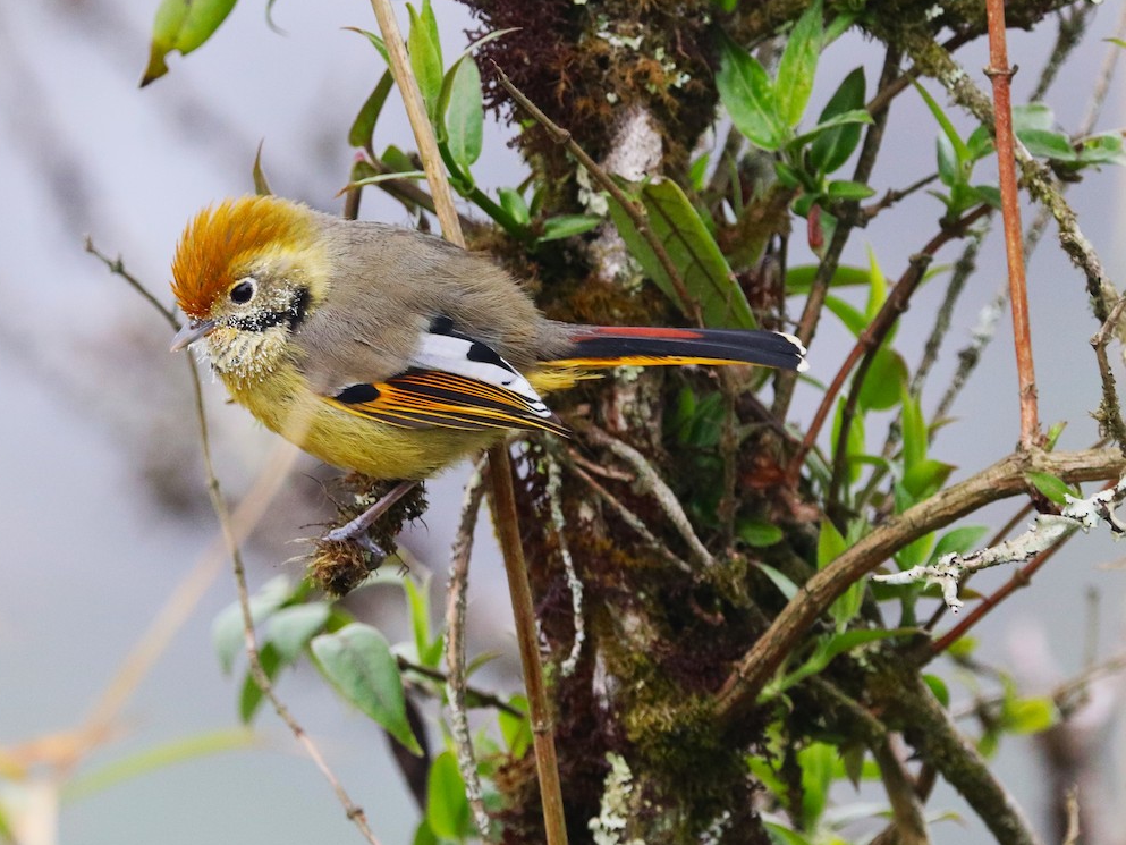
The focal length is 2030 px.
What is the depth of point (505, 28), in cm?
44.5
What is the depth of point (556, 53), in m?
0.454
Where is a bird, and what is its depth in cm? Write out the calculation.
Position in the image: (396, 337)
Endpoints: (178, 305), (798, 370)
Apparent span = sqrt((798 - 178)^2 + (370 - 305)^2) = 623 px
Real span ≈ 14.2 cm
Distance from the camera = focal length * real span / apparent span = 2030 * 14.2 / 623 = 46.3 cm
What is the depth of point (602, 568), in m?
0.451
